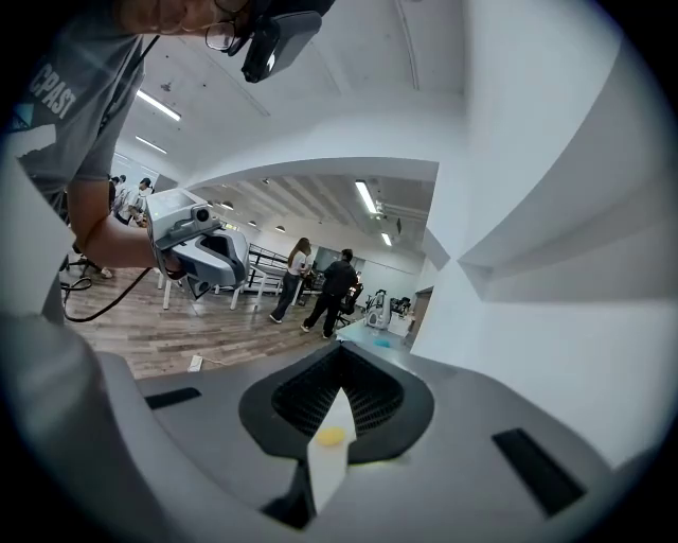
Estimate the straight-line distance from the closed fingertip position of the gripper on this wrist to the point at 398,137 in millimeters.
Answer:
1344

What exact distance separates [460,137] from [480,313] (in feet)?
3.57

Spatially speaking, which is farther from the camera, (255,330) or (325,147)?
(255,330)

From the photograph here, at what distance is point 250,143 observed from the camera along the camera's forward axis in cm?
187.5

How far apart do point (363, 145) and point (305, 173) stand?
0.70m

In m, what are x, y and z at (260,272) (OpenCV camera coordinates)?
(-1.537, 0.096, 2.872)

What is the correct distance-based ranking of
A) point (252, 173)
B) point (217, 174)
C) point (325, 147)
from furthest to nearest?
1. point (217, 174)
2. point (252, 173)
3. point (325, 147)

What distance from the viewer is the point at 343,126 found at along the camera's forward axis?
1.15 m

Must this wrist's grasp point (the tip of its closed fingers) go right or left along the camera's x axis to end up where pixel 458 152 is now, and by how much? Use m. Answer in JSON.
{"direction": "right", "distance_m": 0.734}

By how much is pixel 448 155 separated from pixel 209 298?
134.63 inches

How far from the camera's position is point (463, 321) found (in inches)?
22.57

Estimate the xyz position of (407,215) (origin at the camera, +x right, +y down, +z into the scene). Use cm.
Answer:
(129.0, -98.4, 285.6)

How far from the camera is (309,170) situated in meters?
1.40

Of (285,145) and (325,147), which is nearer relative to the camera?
(325,147)

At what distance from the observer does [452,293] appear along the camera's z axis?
2.023ft

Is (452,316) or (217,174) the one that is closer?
(452,316)

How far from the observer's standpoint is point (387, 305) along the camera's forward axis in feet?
5.67

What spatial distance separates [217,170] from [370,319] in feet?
11.93

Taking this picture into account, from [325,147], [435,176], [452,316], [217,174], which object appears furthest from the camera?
[217,174]

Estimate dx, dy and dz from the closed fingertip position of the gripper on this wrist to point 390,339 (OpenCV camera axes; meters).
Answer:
(0.509, 0.676, 1.369)

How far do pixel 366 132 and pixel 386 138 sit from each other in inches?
8.07

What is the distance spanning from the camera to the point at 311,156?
122.7cm

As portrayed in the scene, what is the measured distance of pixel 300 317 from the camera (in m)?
3.20

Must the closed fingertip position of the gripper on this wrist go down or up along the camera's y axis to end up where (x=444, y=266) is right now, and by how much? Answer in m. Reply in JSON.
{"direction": "up", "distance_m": 0.055}

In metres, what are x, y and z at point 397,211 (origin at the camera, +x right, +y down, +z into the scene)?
(1.089, -1.049, 2.831)

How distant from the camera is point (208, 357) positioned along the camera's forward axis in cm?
114.8

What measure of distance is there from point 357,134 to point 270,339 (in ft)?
8.29
